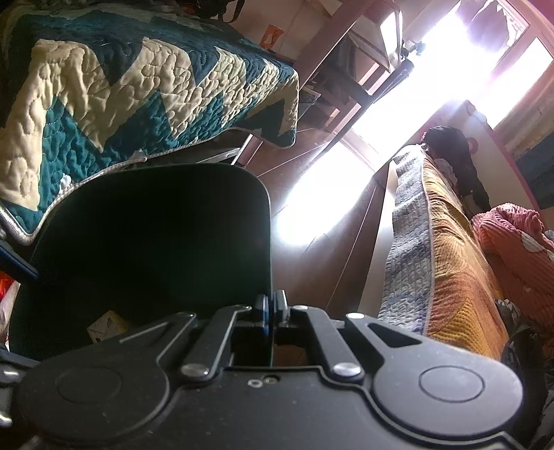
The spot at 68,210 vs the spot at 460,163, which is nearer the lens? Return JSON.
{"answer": "spot at 68,210"}

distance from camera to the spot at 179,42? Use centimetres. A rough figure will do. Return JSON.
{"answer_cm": 26}

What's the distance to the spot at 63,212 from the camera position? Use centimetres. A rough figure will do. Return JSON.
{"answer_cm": 17}

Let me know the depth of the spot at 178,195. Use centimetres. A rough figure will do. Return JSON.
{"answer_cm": 20}

